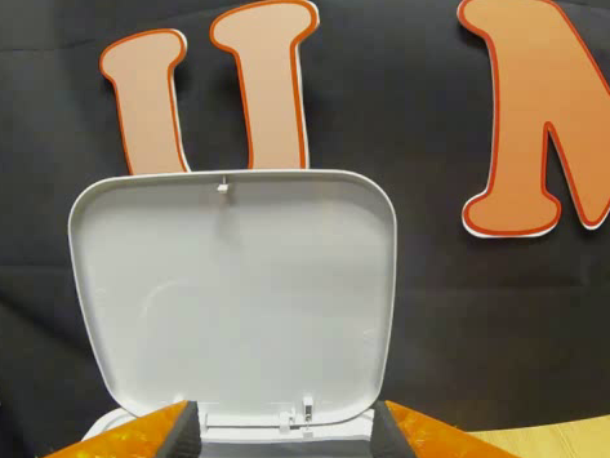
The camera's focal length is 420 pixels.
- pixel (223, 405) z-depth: 29.8cm
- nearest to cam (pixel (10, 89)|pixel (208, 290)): Pixel (208, 290)
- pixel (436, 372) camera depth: 54.7cm
